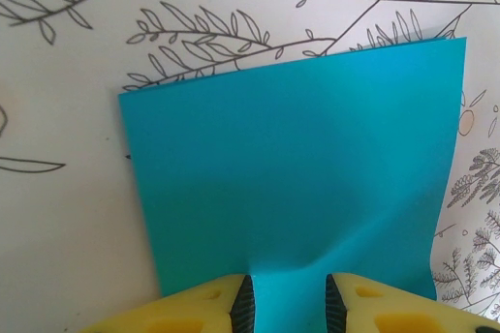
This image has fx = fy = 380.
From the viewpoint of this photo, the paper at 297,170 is 9.2cm away.
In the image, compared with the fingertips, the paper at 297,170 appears higher.
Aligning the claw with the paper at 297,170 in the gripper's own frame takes 0.2cm to the right and 2.8cm up.
